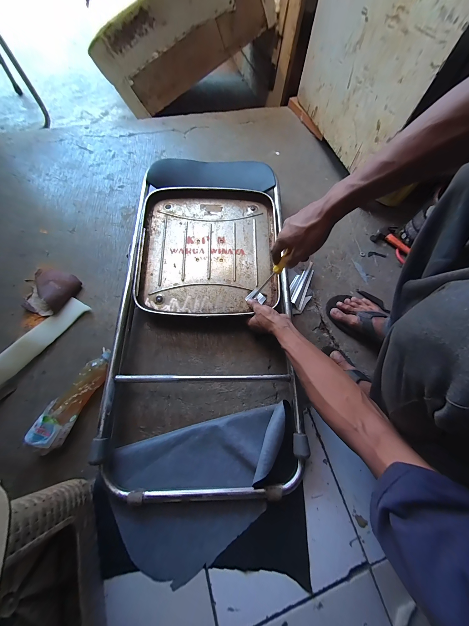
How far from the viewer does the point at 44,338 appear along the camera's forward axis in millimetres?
537

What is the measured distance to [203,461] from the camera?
46.4 centimetres

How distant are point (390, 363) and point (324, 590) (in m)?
0.467

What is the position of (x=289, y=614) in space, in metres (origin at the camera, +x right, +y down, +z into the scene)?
(0.095, 0.520, 0.375)

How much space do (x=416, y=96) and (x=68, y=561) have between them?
125.9 centimetres

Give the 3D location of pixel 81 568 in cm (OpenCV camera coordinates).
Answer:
(-24.6, 41.1, 35.0)

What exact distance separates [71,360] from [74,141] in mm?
832

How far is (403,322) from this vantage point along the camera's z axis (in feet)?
0.723

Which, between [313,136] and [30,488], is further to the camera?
[313,136]

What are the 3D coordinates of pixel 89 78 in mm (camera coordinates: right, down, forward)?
(-796, -1288, 1195)

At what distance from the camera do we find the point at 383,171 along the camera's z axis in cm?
25.4

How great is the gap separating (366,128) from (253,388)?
828 mm

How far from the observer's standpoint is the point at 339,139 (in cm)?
76.2

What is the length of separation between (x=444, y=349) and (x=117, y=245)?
75.5 centimetres

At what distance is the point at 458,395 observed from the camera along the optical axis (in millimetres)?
171

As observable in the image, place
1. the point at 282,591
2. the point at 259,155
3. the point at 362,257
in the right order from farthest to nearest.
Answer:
the point at 259,155
the point at 362,257
the point at 282,591

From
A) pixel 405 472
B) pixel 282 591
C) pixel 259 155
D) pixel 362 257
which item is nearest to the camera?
pixel 405 472

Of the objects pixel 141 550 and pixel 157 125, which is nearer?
pixel 141 550

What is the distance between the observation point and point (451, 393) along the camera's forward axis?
0.176 m

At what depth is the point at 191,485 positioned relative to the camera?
0.441 m

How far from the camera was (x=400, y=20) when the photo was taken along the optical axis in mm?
509

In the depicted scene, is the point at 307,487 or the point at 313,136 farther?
the point at 313,136

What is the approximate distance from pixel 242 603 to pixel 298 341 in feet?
1.514
